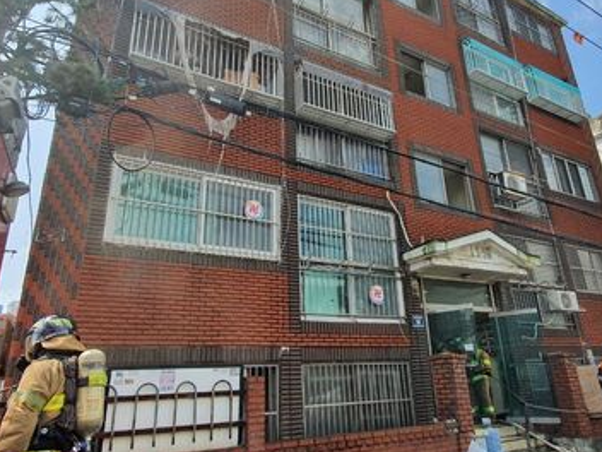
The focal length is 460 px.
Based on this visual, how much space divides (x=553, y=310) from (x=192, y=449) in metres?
9.41

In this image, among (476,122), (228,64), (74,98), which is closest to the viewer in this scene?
(74,98)

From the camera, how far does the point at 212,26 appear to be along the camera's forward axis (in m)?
8.72

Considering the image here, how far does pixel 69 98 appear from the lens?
5558 millimetres

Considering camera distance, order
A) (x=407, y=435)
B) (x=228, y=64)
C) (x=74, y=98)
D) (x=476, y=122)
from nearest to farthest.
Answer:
(x=74, y=98), (x=407, y=435), (x=228, y=64), (x=476, y=122)

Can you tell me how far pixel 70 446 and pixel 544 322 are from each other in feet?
35.6

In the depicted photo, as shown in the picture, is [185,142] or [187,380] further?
[185,142]

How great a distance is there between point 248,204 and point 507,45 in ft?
40.3

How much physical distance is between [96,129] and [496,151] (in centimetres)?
1048

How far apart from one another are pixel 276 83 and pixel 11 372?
21.6 feet

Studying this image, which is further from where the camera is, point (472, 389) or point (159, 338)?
point (472, 389)

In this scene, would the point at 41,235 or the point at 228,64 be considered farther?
the point at 228,64

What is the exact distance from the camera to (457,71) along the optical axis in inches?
505

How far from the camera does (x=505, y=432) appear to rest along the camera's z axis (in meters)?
8.17

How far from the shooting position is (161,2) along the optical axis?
8.49 metres

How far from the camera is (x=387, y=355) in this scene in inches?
329

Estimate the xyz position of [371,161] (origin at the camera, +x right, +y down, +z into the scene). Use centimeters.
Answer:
(161, -143, 1009)

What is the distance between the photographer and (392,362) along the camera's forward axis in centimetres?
839

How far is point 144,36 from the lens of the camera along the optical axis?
8.04 m

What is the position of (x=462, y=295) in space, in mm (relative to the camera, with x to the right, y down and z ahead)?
(3691, 1563, 10225)

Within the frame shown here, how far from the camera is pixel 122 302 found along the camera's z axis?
21.2 feet

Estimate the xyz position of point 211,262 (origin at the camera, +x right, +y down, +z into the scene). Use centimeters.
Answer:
(-139, 57, 733)

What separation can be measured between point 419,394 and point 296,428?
2626 mm
